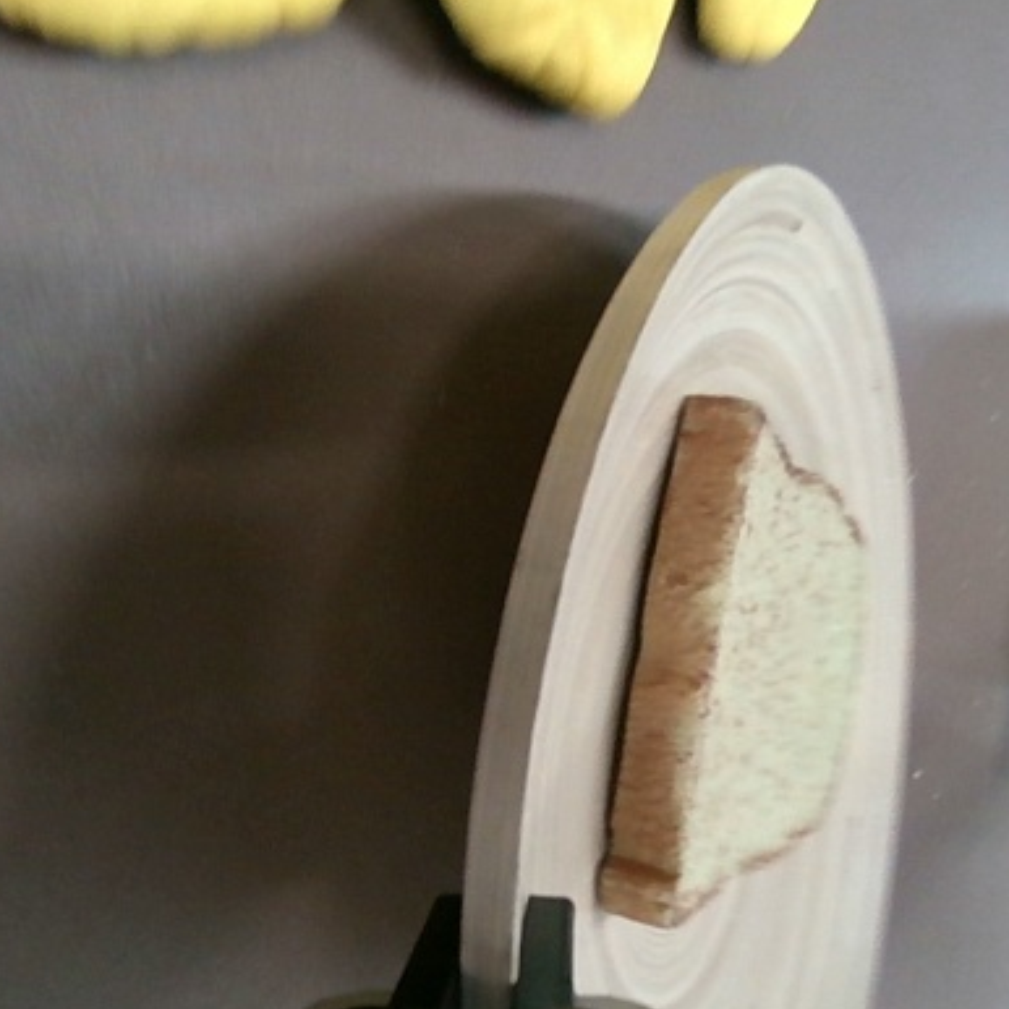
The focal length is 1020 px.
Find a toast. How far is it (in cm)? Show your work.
Location: (748, 665)
Endpoints: (706, 902), (784, 451)
Size in the image = sqrt((784 - 706)^2 + (902 - 451)^2) = 458 px
Real size: about 10.6 cm
Depth = focal length * real size / size in the image = 1020 * 10.6 / 458 = 23.6 cm
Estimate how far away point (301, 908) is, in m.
0.22
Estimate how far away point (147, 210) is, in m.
0.17
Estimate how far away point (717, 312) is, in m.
0.23
